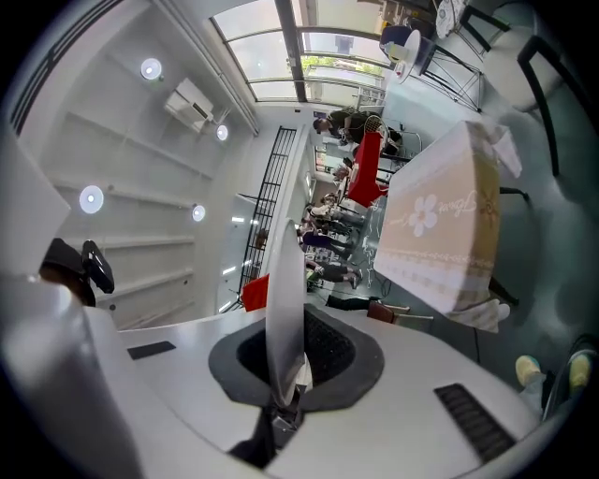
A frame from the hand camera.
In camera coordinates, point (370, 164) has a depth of 1420 millimeters.
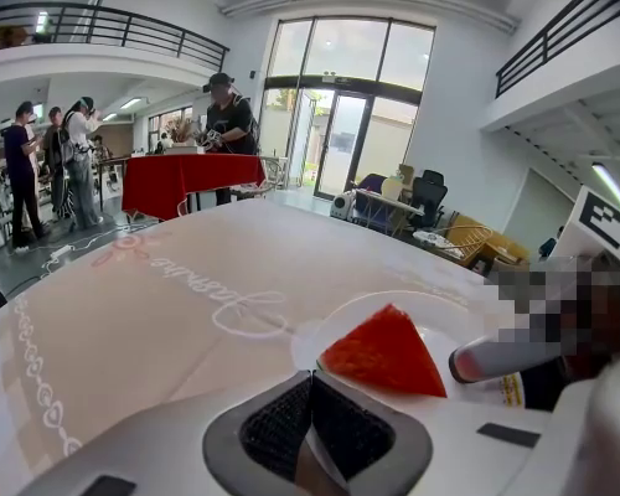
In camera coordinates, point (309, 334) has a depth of 139 millimeters.
